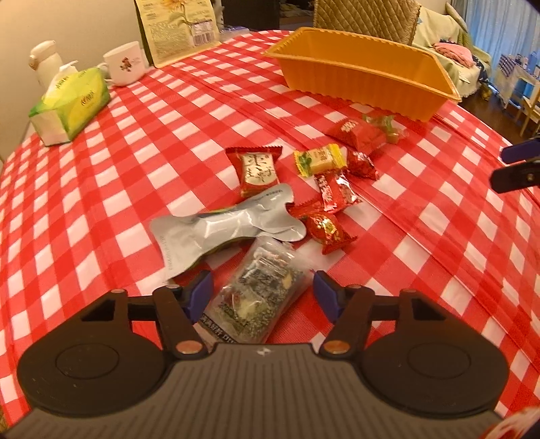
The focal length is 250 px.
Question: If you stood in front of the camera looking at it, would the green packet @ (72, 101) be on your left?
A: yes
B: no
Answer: B: no

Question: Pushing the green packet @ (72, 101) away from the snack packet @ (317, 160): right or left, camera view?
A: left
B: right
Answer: A: left

